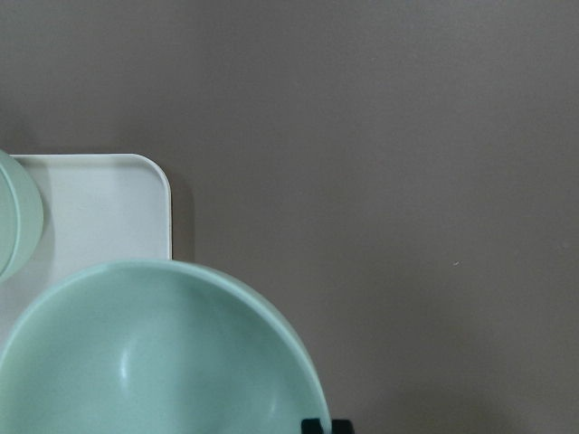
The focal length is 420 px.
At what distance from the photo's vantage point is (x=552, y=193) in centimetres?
31.0

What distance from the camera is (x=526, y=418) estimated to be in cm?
32.5

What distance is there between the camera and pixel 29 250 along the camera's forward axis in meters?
0.36

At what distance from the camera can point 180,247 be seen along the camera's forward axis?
0.37 meters

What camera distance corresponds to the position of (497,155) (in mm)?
315

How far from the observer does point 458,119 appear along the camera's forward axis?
0.32 m

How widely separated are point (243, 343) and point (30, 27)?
1.178 feet

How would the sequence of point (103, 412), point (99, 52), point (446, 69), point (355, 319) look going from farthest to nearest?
point (99, 52) → point (355, 319) → point (446, 69) → point (103, 412)

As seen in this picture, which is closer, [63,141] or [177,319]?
[177,319]

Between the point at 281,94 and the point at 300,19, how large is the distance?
0.06 meters

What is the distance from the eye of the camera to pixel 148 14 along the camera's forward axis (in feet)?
1.17

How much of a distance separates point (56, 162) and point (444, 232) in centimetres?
34.2

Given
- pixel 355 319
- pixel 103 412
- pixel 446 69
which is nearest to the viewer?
pixel 103 412

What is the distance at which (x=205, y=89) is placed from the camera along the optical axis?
1.157 ft

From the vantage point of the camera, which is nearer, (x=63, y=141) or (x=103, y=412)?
(x=103, y=412)

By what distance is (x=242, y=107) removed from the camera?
0.35 meters

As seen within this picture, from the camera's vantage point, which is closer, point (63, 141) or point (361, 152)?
point (361, 152)

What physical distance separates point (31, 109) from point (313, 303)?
0.31 metres

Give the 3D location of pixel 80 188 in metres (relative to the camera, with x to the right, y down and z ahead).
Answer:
(-0.190, -0.025, 0.377)

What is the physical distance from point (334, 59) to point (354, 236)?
0.467 ft

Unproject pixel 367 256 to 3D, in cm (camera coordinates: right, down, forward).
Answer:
(6.2, 3.3, 33.9)

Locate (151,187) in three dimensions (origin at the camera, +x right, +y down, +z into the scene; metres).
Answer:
(-0.121, -0.024, 0.365)

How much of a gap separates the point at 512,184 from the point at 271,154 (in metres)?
0.19
